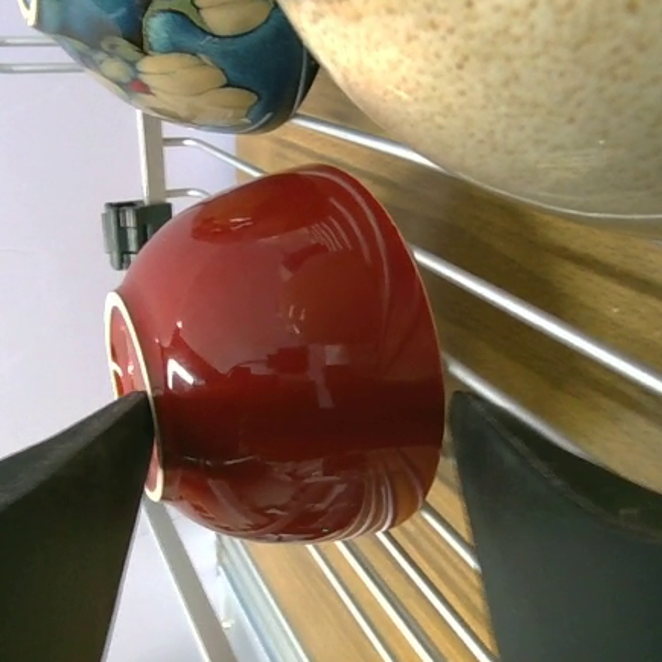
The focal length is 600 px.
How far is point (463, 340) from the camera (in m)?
0.20
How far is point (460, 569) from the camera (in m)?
0.23
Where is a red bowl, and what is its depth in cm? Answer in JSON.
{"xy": [268, 317], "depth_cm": 12.8}
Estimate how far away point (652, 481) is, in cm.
15.2
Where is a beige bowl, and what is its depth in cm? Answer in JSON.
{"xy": [626, 95], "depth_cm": 4.2}
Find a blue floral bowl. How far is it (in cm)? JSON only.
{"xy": [190, 38], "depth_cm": 15.1}
